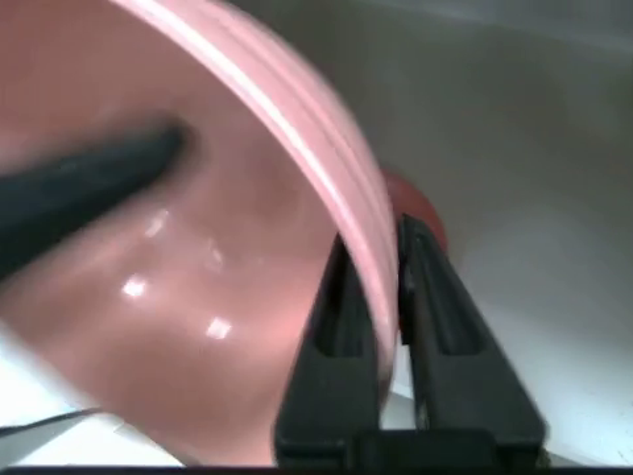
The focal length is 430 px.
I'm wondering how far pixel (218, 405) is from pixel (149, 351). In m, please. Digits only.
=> 0.037
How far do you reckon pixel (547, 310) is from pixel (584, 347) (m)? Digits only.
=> 0.030
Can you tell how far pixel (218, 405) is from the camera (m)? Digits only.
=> 0.157
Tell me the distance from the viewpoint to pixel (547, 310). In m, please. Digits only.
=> 0.268
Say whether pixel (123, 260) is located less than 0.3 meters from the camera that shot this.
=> Yes
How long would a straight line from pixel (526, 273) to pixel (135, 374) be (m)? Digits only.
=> 0.243
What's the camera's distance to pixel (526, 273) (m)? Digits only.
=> 0.284
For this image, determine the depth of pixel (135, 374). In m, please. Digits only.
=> 0.170
